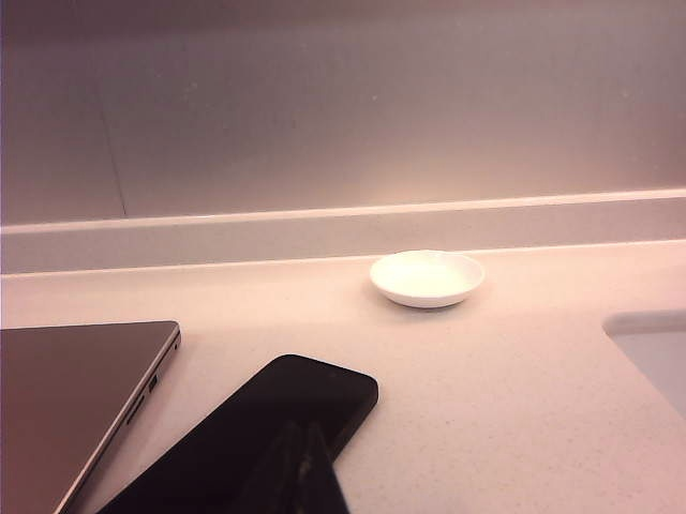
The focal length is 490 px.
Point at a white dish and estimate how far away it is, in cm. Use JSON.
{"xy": [427, 278], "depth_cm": 46.3}
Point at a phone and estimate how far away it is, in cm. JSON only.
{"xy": [200, 475], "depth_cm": 24.7}
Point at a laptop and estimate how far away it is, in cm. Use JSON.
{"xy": [77, 384], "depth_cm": 30.7}
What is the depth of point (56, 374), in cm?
31.9
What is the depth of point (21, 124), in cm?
49.5
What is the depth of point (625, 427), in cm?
27.7
